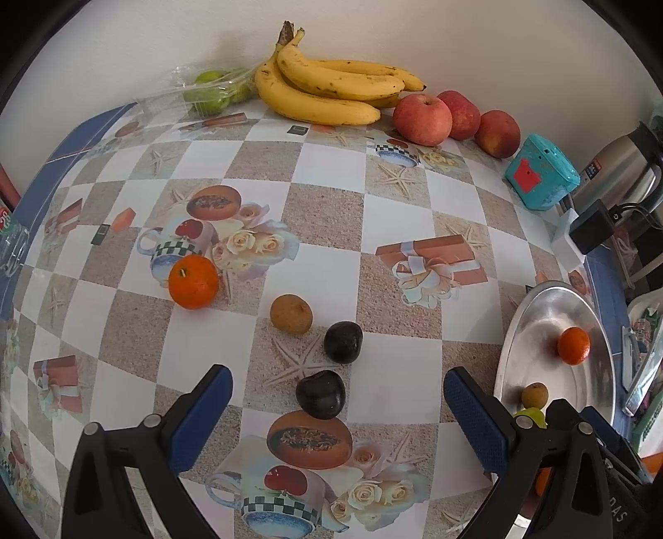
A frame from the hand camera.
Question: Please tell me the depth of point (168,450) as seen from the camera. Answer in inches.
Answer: 2.1 inches or so.

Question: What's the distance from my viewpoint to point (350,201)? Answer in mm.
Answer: It's 215 millimeters away.

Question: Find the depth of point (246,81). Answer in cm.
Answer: The camera is 23.2 centimeters from point (246,81).

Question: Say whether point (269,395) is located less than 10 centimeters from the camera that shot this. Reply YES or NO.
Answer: NO

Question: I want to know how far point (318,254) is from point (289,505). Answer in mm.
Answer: Roughly 183 millimeters.

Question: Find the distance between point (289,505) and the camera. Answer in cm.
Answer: That's 12.0 centimeters.

